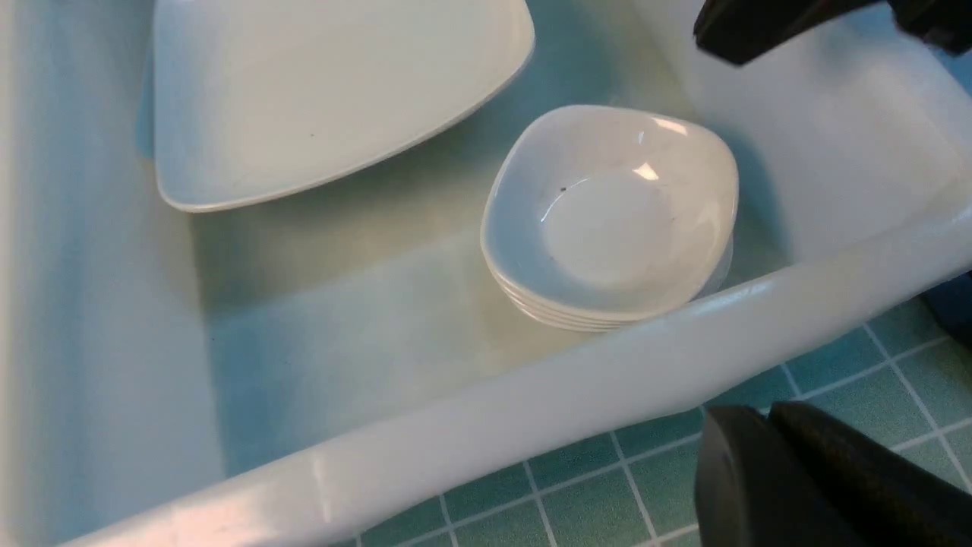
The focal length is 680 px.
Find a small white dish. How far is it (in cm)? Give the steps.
Location: (609, 219)
Edges: (492, 191), (729, 238)
Size in pixels = sqrt((729 - 492)^2 + (238 - 191)^2) = 242 px
Real size: about 12.7 cm
Depth = focal length * real size / size in pixels = 680 * 12.7 / 242 = 35.7 cm
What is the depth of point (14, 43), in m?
0.395
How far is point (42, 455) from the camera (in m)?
0.279
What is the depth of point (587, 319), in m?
0.339
